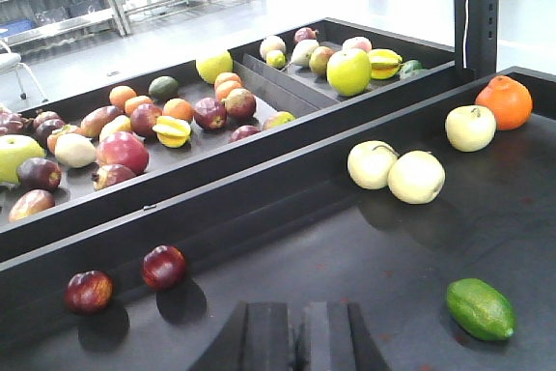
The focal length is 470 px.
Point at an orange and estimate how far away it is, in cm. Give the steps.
Position in the image: (505, 96)
Edge pixels: (488, 84), (525, 122)
Size in the image = sqrt((525 - 488)^2 + (122 - 84)^2) = 53 px
Real size: about 9.6 cm
Distance from the camera = focal length * real size / size in the image = 470 * 9.6 / 53 = 85.1 cm
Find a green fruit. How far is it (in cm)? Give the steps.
Position in the image: (479, 308)
Edge pixels: (466, 329), (495, 290)
Size in the image = sqrt((495 - 466)^2 + (329 - 290)^2) = 49 px
Real size: about 5.3 cm
Distance from the camera = focal length * real size / size in the image = 470 * 5.3 / 49 = 50.8 cm
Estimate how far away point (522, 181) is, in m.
0.76
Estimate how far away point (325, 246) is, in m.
0.72
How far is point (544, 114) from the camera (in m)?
0.91
